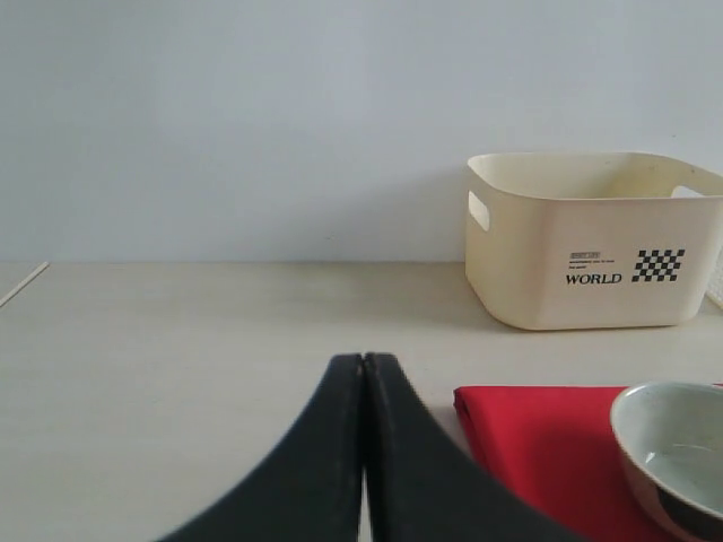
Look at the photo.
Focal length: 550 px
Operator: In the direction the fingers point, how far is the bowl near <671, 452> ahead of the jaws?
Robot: 6.9 in.
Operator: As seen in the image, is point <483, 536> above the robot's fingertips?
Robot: No.
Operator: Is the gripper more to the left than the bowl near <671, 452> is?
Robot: Yes.
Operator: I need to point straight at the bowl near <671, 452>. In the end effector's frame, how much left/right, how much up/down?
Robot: 7.4 in to the right, 6.6 in down.
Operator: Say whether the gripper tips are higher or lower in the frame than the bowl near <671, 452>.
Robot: Higher.
